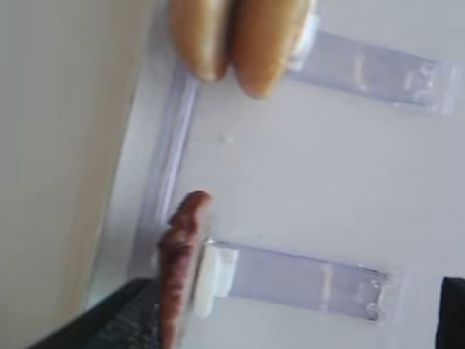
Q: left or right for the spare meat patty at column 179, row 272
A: I'm going with left.
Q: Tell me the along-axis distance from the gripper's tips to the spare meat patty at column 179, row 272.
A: Roughly 3.1in.
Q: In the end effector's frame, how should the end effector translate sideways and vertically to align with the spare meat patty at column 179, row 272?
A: Go 2.1in to the left and 1.3in down.
